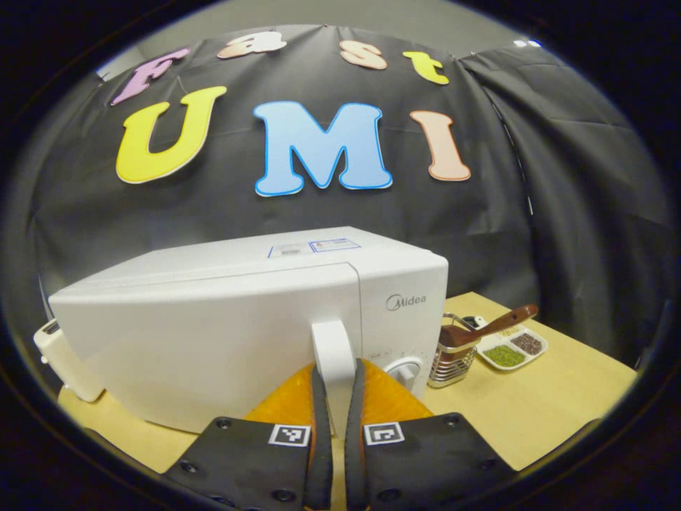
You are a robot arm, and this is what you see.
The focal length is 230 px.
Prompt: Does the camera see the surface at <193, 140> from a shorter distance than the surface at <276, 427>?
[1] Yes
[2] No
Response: 2

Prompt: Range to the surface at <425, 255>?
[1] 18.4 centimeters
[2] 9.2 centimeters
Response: 1

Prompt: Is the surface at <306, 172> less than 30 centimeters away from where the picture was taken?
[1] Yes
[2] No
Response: 2

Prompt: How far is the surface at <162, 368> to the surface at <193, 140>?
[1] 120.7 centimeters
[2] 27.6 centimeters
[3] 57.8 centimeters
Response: 3

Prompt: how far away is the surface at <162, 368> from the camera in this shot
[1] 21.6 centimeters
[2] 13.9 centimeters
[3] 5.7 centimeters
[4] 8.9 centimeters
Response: 2

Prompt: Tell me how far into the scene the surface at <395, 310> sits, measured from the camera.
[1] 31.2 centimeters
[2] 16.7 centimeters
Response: 2

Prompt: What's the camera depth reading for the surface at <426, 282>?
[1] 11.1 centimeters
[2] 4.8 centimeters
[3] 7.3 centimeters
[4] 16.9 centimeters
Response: 4

